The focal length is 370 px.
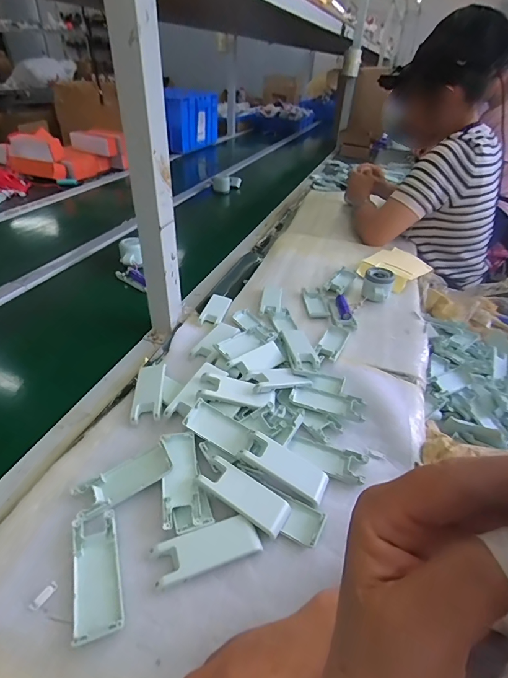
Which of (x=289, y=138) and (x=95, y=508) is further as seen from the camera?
(x=289, y=138)

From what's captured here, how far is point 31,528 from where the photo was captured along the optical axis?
36.5cm

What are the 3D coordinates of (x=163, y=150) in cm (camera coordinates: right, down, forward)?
(-11.6, -24.1, 47.4)

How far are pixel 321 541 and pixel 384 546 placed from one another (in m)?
0.27

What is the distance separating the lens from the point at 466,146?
83.7 cm

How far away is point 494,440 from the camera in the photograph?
58.2 centimetres

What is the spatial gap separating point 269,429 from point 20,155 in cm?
139.7

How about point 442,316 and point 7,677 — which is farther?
point 442,316

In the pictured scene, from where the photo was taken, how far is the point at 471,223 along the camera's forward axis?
3.059 feet

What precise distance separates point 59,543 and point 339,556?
0.27 metres

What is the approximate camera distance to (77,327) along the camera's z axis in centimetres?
138.1

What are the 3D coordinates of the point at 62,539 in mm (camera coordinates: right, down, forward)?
(-187, 196, 361)

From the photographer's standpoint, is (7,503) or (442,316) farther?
(442,316)

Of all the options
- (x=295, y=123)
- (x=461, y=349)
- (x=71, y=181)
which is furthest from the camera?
(x=295, y=123)

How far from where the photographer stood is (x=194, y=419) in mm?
444

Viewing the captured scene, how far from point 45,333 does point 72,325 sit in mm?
90

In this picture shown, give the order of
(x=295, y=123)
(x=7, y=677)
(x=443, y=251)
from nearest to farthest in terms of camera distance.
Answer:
(x=7, y=677) → (x=443, y=251) → (x=295, y=123)

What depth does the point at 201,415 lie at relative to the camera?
17.61 inches

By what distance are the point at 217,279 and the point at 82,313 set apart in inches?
30.96

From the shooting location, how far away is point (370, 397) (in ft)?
1.70

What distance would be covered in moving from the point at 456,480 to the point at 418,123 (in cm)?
117.3

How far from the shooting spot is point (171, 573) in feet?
1.10

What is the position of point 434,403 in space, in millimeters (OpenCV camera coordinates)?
(298, 106, 609)
